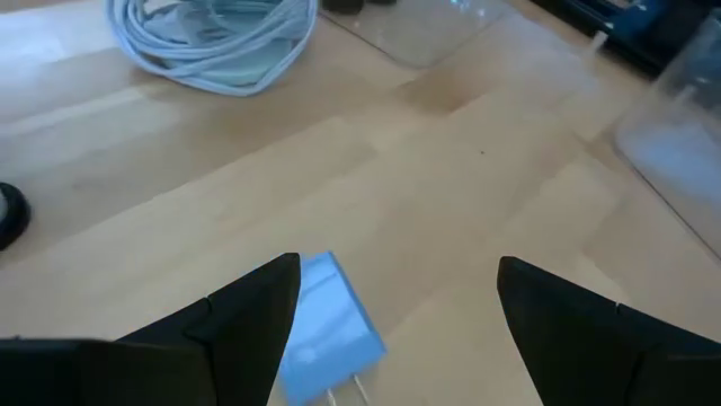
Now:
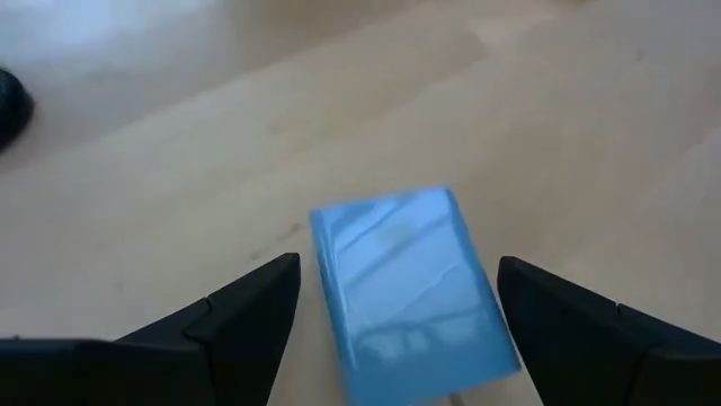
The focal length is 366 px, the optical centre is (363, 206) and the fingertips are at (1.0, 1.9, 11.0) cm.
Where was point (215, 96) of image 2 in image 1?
[173, 195]
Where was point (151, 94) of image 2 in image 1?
[123, 195]
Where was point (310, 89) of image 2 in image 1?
[244, 187]
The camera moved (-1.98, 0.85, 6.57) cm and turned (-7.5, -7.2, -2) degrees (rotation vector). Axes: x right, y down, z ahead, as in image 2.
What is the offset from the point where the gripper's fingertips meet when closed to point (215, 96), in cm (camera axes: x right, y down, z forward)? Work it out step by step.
Same point in image 1: (173, 195)
Lens distortion: small
Corrected for the turn = (173, 195) rotated by (7.5, 7.2, 2) degrees = (227, 143)
Disparity in y = 143 - 96 = 47 px
Pixels from centre = 143 - 206 = -63 px
Depth = (focal length * move down - pixels from centre * move ahead) / disparity = (366 * 0.85 - (-63) * 6.57) / 47 = (311.1 - (-413.91)) / 47 = 725.01 / 47 = 15.4 cm
Right of the camera = (x - centre x) * depth / focal length = (215 - 363) * 15.4 / 366 = -6.2 cm
Down from the camera = (y - centre y) * depth / focal length = (96 - 206) * 15.4 / 366 = -4.6 cm
From the fingertips = (right, down, depth) - fingertips = (-6.2, -4.6, 15.4) - (1.0, 1.9, 11.0) = (-7.2, -6.5, 4.4) cm
Is that point where the fingertips would close? no
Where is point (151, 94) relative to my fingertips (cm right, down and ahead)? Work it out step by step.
Same point in image 1: (123, 195)
Lens distortion: small
Corrected for the turn = (123, 195) rotated by (7.5, 7.2, 2) degrees = (183, 142)
Disparity in y = 142 - 94 = 48 px
Pixels from centre = 142 - 206 = -64 px
Depth = (focal length * move down - pixels from centre * move ahead) / disparity = (366 * 0.85 - (-64) * 6.57) / 48 = (311.1 - (-420.48)) / 48 = 731.58 / 48 = 15.2 cm
Right of the camera = (x - centre x) * depth / focal length = (151 - 363) * 15.2 / 366 = -8.8 cm
Down from the camera = (y - centre y) * depth / focal length = (94 - 206) * 15.2 / 366 = -4.7 cm
From the fingertips = (right, down, depth) - fingertips = (-8.8, -4.7, 15.2) - (1.0, 1.9, 11.0) = (-9.8, -6.6, 4.2) cm
Is that point where the fingertips would close? no
